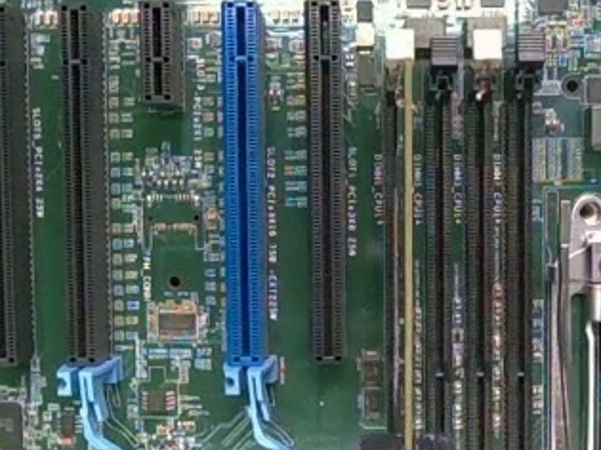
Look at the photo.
Guess how far the spot at pixel (352, 403) is from the lens. Answer: Along the camera's viewing axis, the spot at pixel (352, 403) is 7.7 inches out.
Any idea how far the spot at pixel (10, 140) is from the spot at pixel (269, 260)? Answer: The direct distance between the spot at pixel (10, 140) and the spot at pixel (269, 260) works out to 2.9 inches.
What depth would a depth sensor at the camera report for the spot at pixel (336, 370)? Answer: The depth at the spot at pixel (336, 370) is 7.7 inches.
How far is it from the spot at pixel (222, 439) over to the spot at pixel (352, 403)? Answer: Straight-line distance, the spot at pixel (222, 439) to the spot at pixel (352, 403): 1.4 inches.
What is the true 3D distance from the spot at pixel (596, 317) to the spot at pixel (577, 246)? Answer: The real-world distance between the spot at pixel (596, 317) and the spot at pixel (577, 246) is approximately 0.7 inches.
